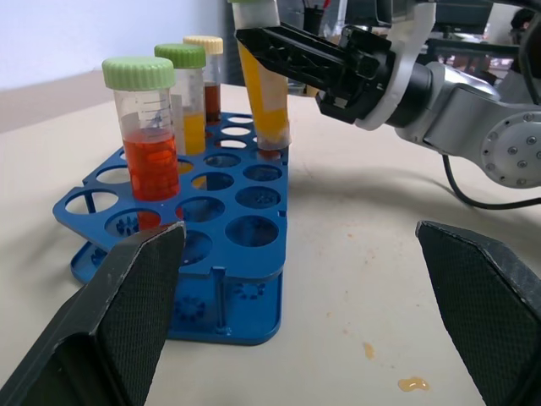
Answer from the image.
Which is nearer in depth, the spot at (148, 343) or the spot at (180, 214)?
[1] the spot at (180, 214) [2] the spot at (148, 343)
2
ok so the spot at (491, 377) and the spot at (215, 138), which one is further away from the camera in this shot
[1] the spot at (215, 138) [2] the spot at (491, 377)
1
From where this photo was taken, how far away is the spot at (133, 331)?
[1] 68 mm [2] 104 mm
1
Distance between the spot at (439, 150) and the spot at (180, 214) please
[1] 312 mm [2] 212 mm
2
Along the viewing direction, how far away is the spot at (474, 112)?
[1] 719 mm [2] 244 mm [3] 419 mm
2
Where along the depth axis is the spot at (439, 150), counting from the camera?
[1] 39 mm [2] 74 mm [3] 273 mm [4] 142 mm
3
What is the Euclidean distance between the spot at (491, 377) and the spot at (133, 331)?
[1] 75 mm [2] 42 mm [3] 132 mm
1
